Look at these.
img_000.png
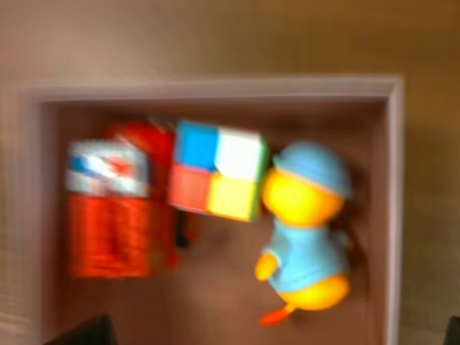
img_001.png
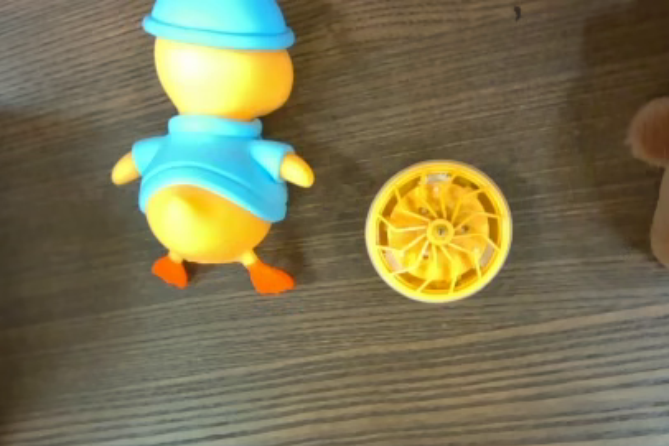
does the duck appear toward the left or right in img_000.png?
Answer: right
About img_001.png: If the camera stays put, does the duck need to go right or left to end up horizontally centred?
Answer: right
